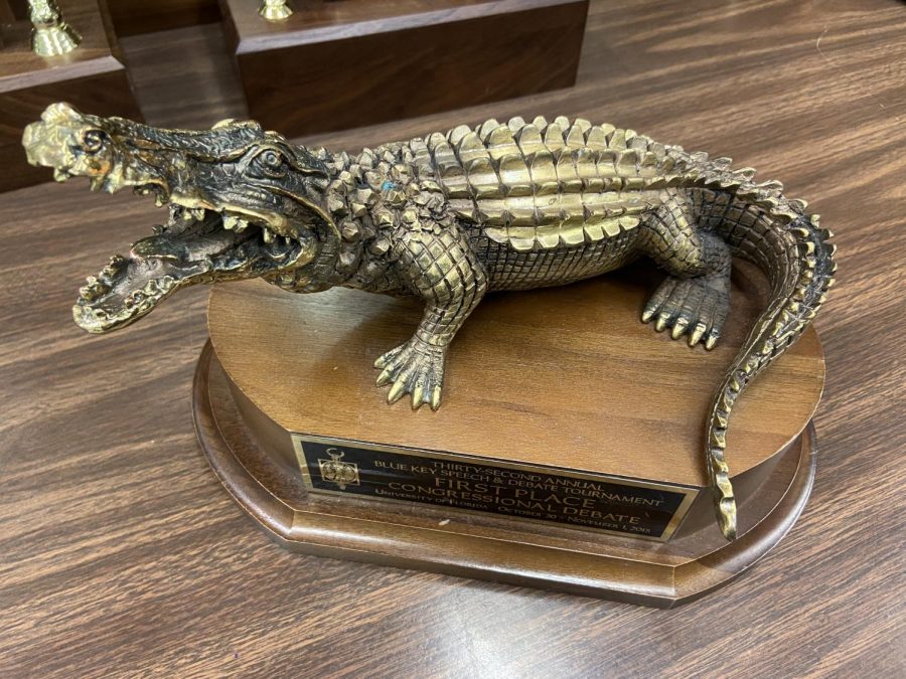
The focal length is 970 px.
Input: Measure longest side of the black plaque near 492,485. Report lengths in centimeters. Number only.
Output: 16.7
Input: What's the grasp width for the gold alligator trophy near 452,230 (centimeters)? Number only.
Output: 11.4
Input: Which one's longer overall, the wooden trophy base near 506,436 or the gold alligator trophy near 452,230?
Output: gold alligator trophy
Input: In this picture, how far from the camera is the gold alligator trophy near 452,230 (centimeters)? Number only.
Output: 39.4
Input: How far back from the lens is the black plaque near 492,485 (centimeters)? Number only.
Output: 41.9
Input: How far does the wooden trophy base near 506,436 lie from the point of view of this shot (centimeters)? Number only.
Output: 40.8
